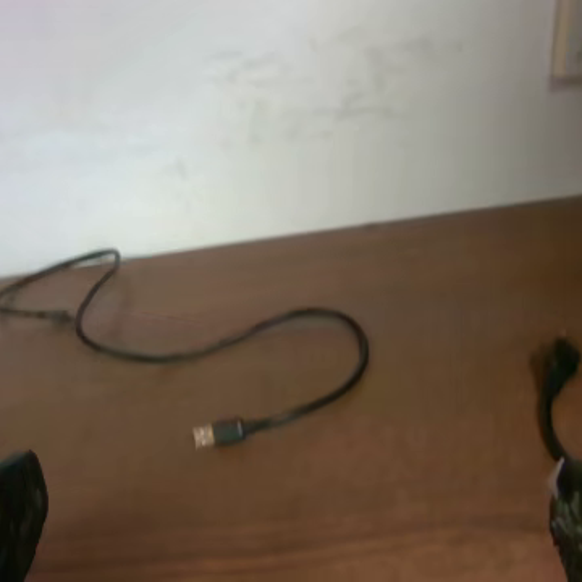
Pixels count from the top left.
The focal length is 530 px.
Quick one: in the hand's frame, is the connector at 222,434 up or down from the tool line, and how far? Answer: Down 6.2 inches
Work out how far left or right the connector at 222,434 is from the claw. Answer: Left 2.1 inches
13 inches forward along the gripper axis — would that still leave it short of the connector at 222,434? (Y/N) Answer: N
